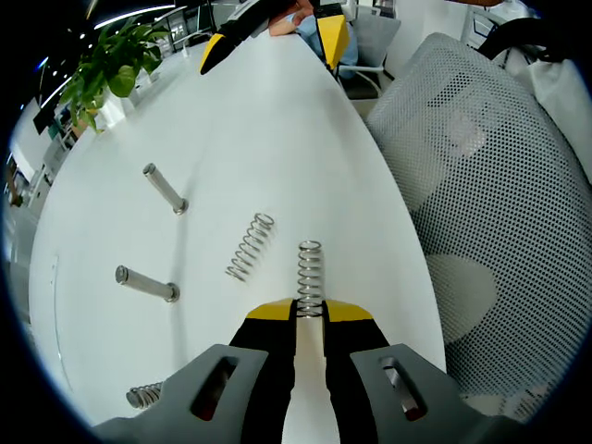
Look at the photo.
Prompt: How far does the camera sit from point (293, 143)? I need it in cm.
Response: 19.6 centimeters

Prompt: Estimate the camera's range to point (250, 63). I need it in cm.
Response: 37.2 centimeters

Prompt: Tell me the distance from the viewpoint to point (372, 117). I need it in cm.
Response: 21.4 centimeters

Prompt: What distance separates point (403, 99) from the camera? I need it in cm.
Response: 16.6 centimeters

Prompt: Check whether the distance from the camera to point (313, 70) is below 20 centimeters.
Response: no

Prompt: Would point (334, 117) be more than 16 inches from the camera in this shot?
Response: no

